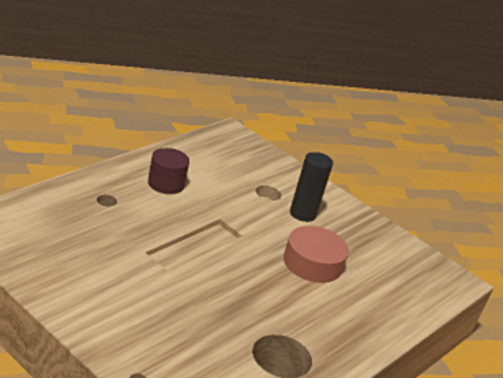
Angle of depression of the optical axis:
32 deg
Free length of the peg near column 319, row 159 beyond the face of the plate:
3.3 cm
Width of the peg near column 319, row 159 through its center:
1.4 cm
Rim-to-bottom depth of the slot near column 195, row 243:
0.3 cm
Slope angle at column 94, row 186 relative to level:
0 deg
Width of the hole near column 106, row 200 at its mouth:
1.0 cm
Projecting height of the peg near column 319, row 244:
1.1 cm
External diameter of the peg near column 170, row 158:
1.9 cm
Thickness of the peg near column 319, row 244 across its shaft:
2.9 cm
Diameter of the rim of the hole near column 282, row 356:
2.5 cm
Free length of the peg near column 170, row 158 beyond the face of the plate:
1.5 cm
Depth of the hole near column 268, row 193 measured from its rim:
0.7 cm
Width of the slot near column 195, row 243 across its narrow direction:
1.6 cm
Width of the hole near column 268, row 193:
1.4 cm
